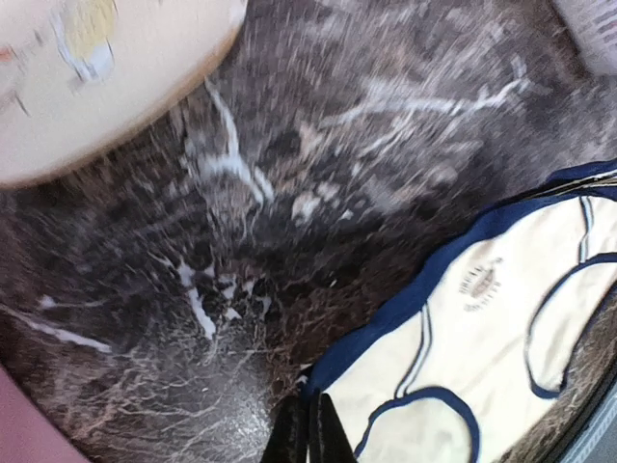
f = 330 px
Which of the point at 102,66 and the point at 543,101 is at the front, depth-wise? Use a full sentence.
In the comparison between the point at 102,66 and the point at 543,101, the closer to the camera is the point at 102,66.
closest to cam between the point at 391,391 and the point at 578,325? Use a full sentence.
Of the two, the point at 391,391 and the point at 578,325, the one nearest the camera is the point at 391,391.
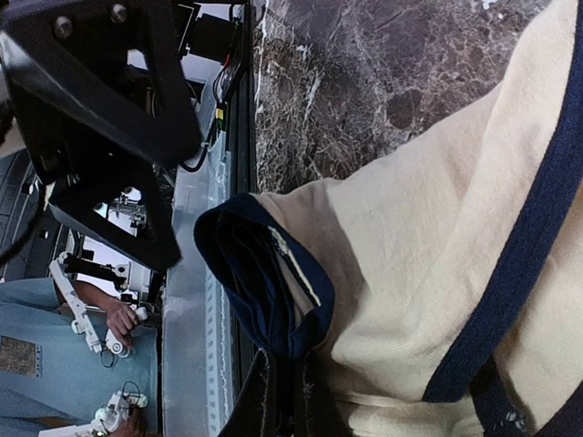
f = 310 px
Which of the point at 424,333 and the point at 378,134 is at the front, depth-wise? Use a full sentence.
In the comparison between the point at 424,333 and the point at 378,134, the closer to the camera is the point at 424,333.
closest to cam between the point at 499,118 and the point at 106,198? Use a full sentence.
Of the two, the point at 499,118 and the point at 106,198, the one nearest the camera is the point at 499,118.
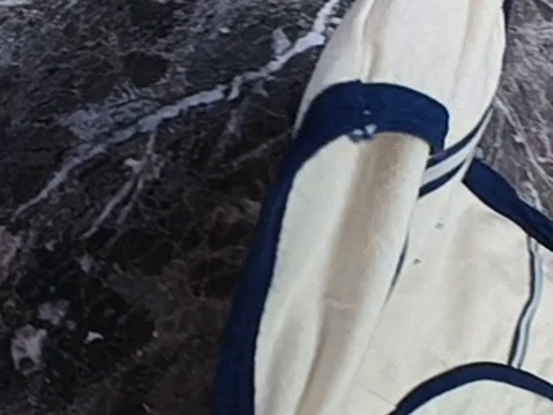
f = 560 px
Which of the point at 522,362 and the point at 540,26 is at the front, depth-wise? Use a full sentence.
In the comparison between the point at 522,362 and the point at 540,26, the closer to the camera is the point at 522,362.
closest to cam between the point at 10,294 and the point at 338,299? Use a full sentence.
Of the two, the point at 10,294 and the point at 338,299, the one nearest the camera is the point at 338,299.
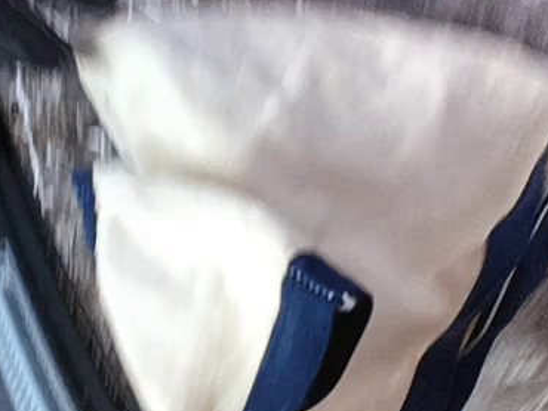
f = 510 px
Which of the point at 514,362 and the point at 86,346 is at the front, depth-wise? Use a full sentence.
In the comparison between the point at 514,362 and the point at 86,346, the closer to the camera is the point at 514,362.
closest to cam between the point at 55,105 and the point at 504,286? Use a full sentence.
Of the two, the point at 55,105 and the point at 504,286, the one nearest the camera is the point at 504,286.
